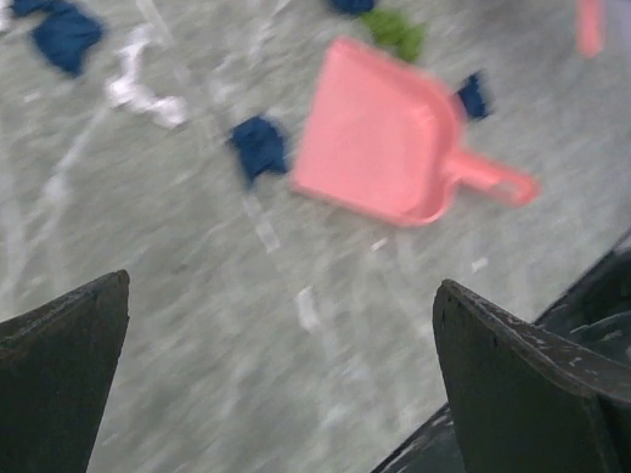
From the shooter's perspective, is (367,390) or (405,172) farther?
(405,172)

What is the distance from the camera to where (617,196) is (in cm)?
60.0

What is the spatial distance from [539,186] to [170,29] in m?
0.381

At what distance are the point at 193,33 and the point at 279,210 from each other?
0.145 m

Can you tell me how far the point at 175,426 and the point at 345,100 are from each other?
279mm

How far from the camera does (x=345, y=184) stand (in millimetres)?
415

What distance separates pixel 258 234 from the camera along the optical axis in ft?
1.207

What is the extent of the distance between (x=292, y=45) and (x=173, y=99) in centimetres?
11.7

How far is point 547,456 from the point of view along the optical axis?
0.262 ft

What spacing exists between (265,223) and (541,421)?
302mm

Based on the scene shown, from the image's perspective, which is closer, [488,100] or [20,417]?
[20,417]

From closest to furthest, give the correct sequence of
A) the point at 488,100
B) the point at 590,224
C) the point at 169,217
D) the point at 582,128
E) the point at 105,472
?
the point at 105,472, the point at 169,217, the point at 488,100, the point at 590,224, the point at 582,128

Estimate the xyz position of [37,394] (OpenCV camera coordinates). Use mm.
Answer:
(-54, 30, 99)

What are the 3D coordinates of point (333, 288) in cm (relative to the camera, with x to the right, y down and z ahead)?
(1.3, 3.8, 38.8)

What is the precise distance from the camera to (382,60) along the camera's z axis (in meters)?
0.444

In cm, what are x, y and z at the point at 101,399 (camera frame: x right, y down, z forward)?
(-5.4, 4.1, 13.0)

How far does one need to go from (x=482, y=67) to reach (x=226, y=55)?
0.280m

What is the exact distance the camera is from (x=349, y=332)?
15.19 inches

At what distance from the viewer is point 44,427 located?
102mm

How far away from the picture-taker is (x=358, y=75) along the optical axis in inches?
17.60

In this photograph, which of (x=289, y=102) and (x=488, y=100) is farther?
(x=488, y=100)

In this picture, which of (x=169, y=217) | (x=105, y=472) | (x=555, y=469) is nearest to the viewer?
(x=555, y=469)

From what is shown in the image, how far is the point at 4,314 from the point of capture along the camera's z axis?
0.923 ft
